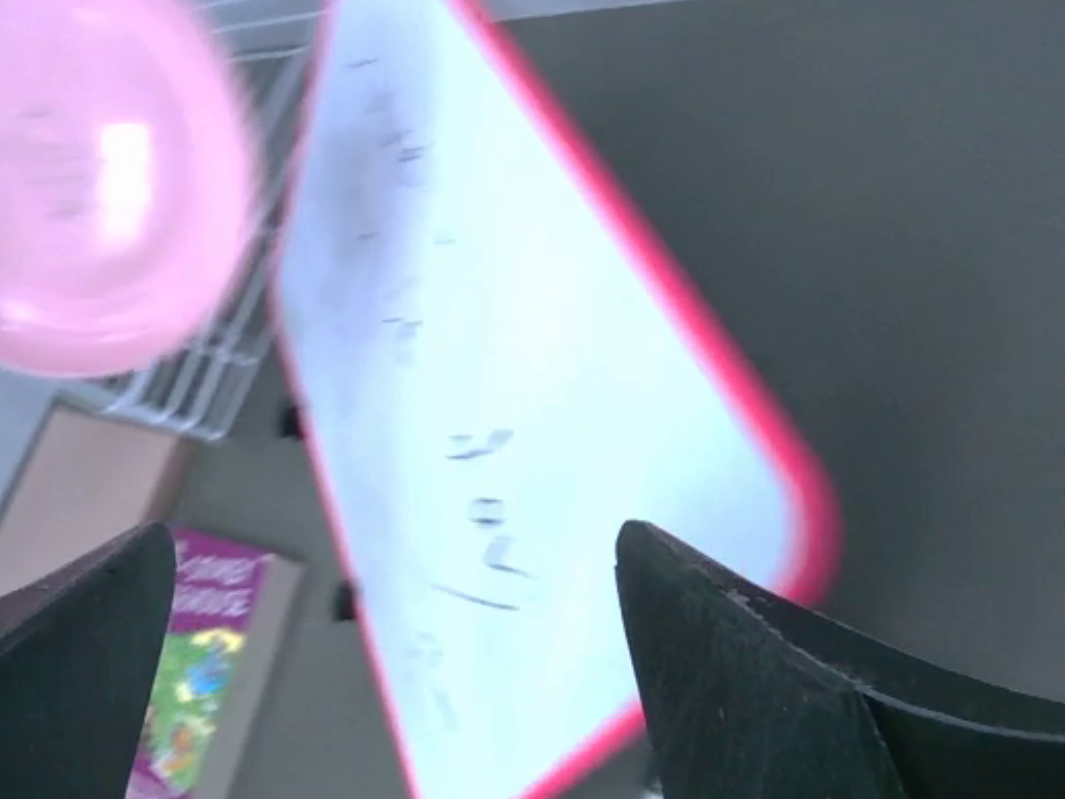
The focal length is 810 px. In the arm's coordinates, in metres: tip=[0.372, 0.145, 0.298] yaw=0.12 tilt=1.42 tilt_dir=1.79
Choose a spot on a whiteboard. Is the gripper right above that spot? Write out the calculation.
Whiteboard: pixel (519, 385)
Where the gripper would land: (746, 734)
Gap right in the image ≈ -0.027 m
Gap up in the image ≈ 0.106 m
Image right, in the arm's axes = (cos(yaw), sin(yaw)) = (cos(0.12), sin(0.12)) = (0.993, 0.120)
Image up, in the arm's axes = (-sin(yaw), cos(yaw)) = (-0.120, 0.993)
Move = gap right × image right + gap up × image up = -0.027 × (0.993, 0.120) + 0.106 × (-0.120, 0.993) = (-0.040, 0.102) m
Goal = tip + move = (0.372, 0.145) + (-0.040, 0.102) = (0.332, 0.247) m
Length of the move = √((-0.040)² + 0.102²) = 0.110 m
Lined up (within 0.02 m)? 0.110 ≥ 0.02, so no
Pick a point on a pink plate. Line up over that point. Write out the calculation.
Pink plate: pixel (13, 85)
Where the gripper would land: (746, 734)
Gap right in the image ≈ -0.189 m
Gap up in the image ≈ 0.242 m
Image right, in the arm's axes = (cos(yaw), sin(yaw)) = (cos(0.12), sin(0.12)) = (0.993, 0.120)
Image up, in the arm's axes = (-sin(yaw), cos(yaw)) = (-0.120, 0.993)
Move = gap right × image right + gap up × image up = -0.189 × (0.993, 0.120) + 0.242 × (-0.120, 0.993) = (-0.217, 0.218) m
Goal = tip + move = (0.372, 0.145) + (-0.217, 0.218) = (0.155, 0.363) m
Length of the move = √((-0.217)² + 0.218²) = 0.308 m
Already lined up (within 0.02 m)? 0.308 ≥ 0.02, so no
